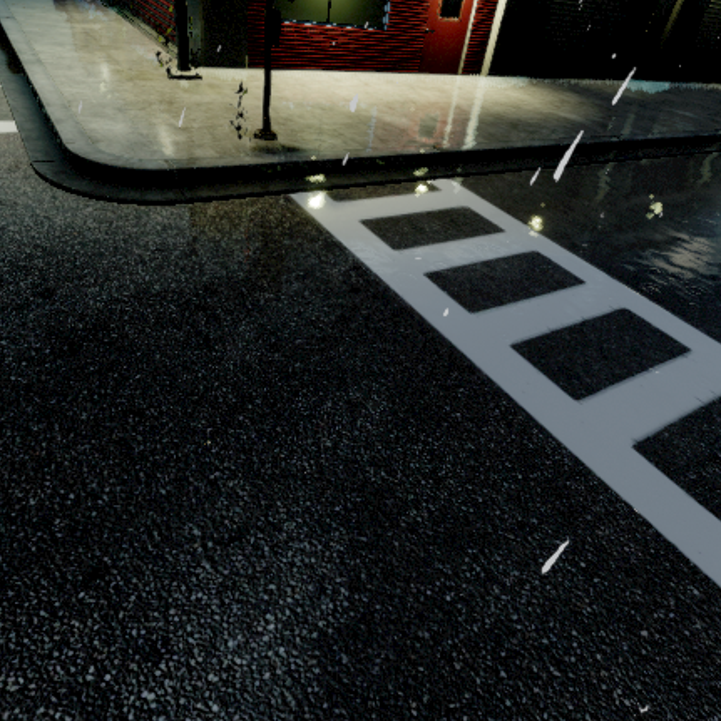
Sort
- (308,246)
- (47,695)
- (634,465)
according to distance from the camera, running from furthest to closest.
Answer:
(308,246) → (634,465) → (47,695)

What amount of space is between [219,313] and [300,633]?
2925mm

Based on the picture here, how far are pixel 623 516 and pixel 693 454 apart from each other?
1.08 metres

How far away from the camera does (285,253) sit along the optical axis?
591 centimetres

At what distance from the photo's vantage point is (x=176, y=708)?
2514 mm

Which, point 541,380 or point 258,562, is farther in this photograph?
point 541,380

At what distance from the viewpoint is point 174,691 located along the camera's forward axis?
8.41 ft

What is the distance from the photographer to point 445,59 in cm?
1409

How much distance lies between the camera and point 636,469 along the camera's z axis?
4054mm

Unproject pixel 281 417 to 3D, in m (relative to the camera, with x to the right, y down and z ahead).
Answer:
(-0.57, 0.41, 4.00)

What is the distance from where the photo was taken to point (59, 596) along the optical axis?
283 cm

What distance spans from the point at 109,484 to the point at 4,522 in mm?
555

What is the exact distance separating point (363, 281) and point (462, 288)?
43.3 inches

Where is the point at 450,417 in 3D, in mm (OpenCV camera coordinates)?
(722, 442, 4230)

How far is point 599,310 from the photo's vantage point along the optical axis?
5.87m

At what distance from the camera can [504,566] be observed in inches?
129

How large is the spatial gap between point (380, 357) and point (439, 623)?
7.52 feet

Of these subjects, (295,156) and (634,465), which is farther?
(295,156)

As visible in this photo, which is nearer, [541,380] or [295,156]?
[541,380]

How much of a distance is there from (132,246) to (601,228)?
6.36 metres

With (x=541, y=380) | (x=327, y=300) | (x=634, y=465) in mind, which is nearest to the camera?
(x=634, y=465)

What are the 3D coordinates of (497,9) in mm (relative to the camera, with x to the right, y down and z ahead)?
(3658, -9331, 13812)

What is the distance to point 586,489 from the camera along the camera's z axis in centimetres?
384
